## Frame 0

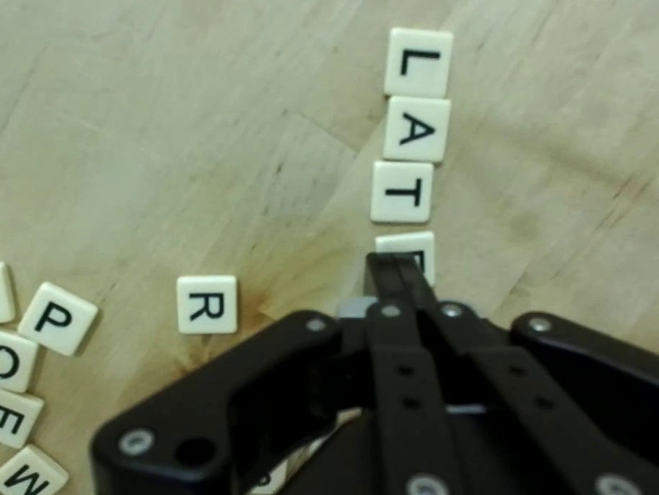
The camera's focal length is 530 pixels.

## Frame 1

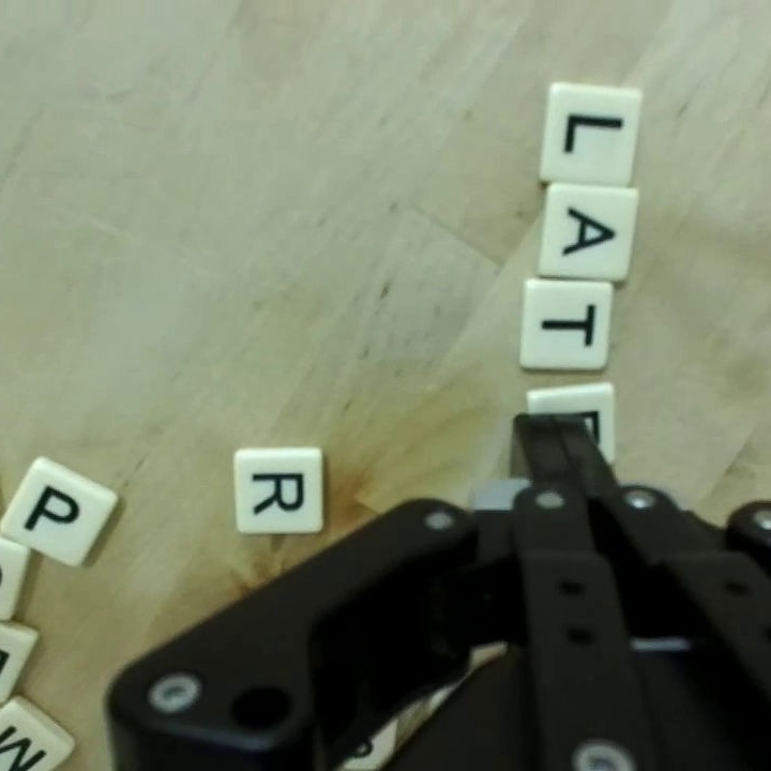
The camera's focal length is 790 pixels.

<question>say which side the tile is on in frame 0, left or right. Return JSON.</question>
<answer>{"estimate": "left"}</answer>
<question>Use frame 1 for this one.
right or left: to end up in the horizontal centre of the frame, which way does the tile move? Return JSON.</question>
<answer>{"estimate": "right"}</answer>
